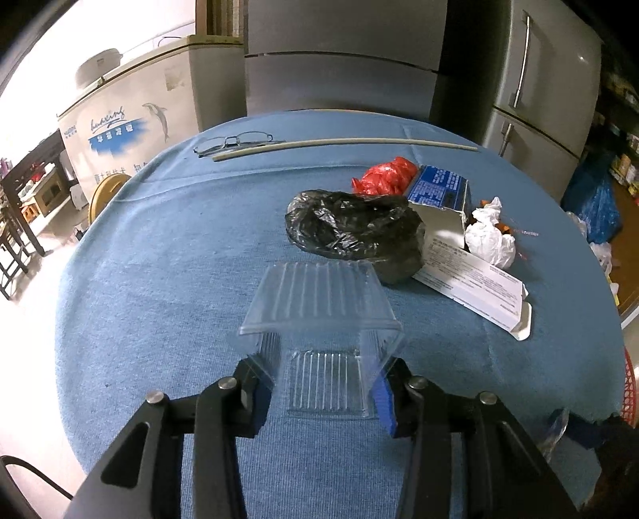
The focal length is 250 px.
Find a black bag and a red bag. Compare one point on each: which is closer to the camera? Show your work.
Black bag: at (329, 224), depth ≈ 15.2 cm
Red bag: at (389, 177), depth ≈ 21.3 cm
Depths: 15.2 < 21.3
Closer to the camera: black bag
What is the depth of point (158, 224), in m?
0.226
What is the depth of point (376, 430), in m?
0.115
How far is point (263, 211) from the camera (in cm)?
23.7
